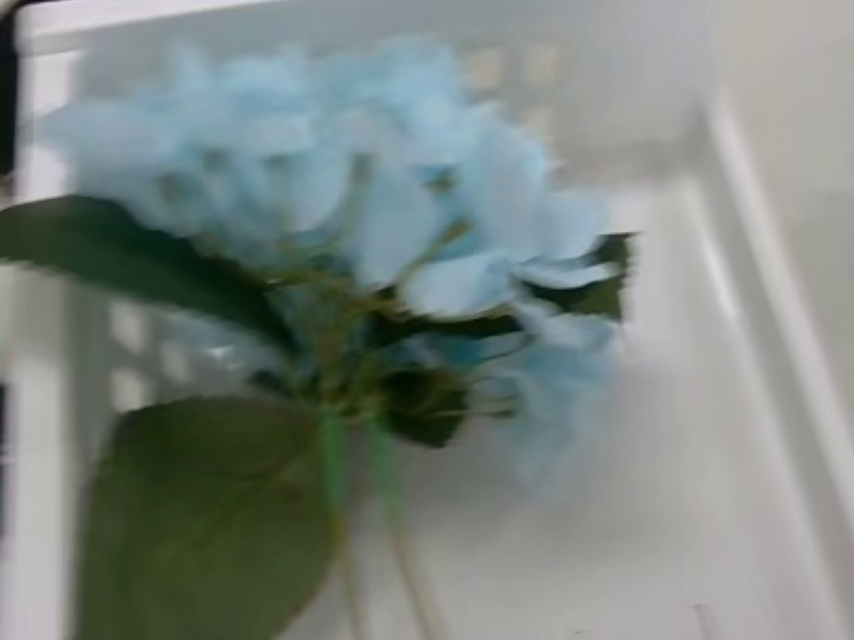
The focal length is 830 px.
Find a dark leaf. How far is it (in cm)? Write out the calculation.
Pixel: (191, 539)
Endpoints: (82, 534), (329, 542)
Size in the image = √((329 − 82)² + (542 − 534)²) = 247 px
Real size ≈ 8.2 cm
Distance from the camera = focal length × real size / size in the image = 830 × 8.2 / 247 = 27.6 cm
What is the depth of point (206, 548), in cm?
26.5
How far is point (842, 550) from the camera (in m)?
0.311
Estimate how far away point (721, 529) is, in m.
0.332
